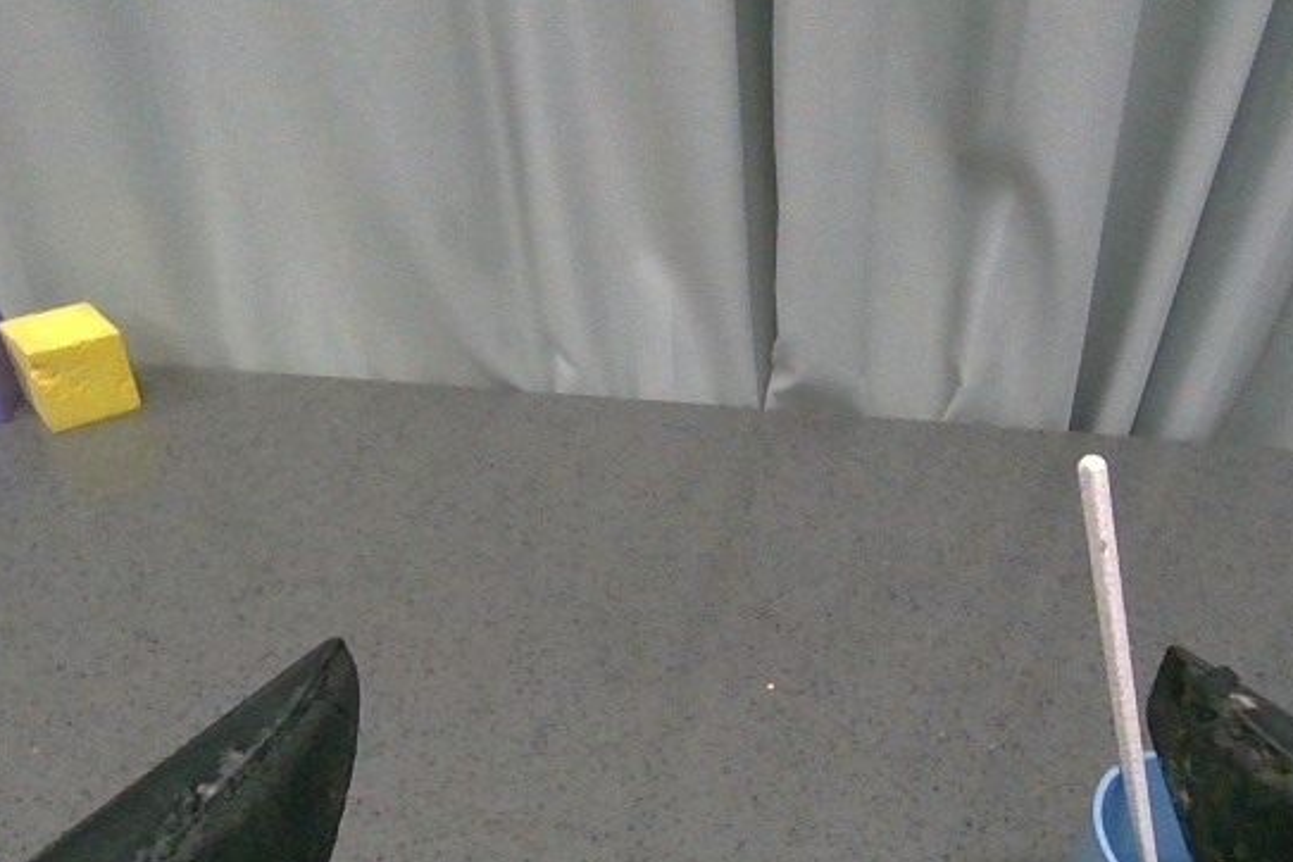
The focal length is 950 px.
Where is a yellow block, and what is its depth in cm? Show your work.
Pixel: (75, 367)
Endpoints: (53, 308), (88, 422)
Apparent size = sqrt((88 - 53)**2 + (422 - 308)**2) = 119 px
Real size ~ 8.2 cm
Depth = focal length * real size / apparent size = 950 * 8.2 / 119 = 65.5 cm
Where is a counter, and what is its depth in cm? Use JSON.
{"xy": [617, 608], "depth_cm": 51.4}
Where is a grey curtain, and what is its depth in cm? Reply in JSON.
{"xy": [617, 155], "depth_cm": 61.8}
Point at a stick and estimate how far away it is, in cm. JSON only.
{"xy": [1115, 658], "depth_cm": 27.4}
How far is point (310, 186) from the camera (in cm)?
64.4
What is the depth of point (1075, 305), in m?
0.65
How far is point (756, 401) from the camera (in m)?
0.71
